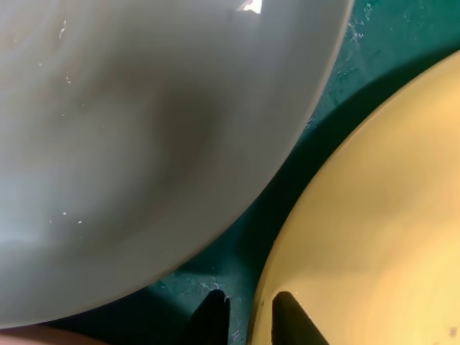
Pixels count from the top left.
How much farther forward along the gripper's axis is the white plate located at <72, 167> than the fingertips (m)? 0.016 meters forward.
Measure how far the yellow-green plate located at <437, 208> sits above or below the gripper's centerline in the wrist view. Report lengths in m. Roughly 0.020 meters up.
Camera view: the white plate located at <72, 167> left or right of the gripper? The answer is left.
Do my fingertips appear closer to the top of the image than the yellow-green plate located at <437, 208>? No.
